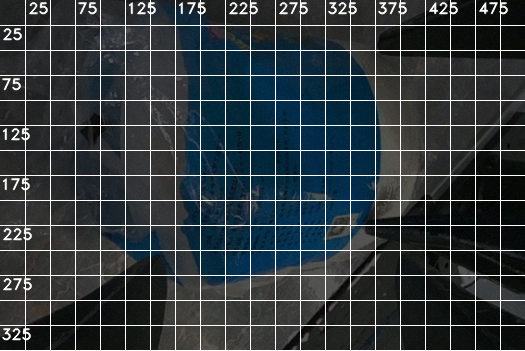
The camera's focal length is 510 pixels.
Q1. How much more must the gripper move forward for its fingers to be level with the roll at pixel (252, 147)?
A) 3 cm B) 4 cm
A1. B

